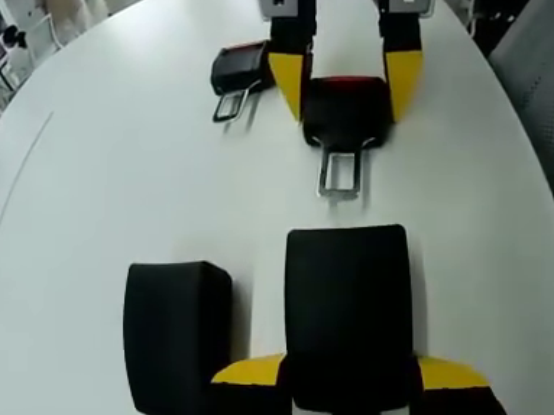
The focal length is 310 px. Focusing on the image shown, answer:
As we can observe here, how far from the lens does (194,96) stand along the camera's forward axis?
0.811ft

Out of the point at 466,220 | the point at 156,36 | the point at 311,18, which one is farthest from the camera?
the point at 156,36

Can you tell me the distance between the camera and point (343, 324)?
4.07 inches

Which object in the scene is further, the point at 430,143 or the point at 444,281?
the point at 430,143

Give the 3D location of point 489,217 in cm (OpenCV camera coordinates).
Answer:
(11.3, 0.6, 13.6)

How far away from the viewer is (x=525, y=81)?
174mm

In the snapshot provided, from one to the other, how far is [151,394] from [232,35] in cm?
32.3

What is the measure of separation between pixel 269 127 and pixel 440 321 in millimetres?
158

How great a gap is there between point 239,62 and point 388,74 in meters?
0.120

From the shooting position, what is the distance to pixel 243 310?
0.485 feet

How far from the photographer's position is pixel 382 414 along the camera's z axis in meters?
0.107

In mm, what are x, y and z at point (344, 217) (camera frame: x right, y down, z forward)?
(36, 5, 159)

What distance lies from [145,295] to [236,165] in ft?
0.326

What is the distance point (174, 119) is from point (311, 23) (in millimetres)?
133

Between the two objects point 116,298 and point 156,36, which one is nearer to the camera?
point 116,298

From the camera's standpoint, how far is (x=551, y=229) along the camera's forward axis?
0.121 m

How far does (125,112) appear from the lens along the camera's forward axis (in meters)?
0.269

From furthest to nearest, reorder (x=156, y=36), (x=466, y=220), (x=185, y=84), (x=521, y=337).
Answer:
(x=156, y=36) > (x=185, y=84) > (x=466, y=220) > (x=521, y=337)

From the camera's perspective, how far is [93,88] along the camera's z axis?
13.02 inches

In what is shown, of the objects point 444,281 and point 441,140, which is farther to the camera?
point 441,140

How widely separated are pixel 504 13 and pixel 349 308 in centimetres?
88.1

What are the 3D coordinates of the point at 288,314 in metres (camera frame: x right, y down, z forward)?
(0.003, 0.040, 0.112)

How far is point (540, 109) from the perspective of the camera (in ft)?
0.532
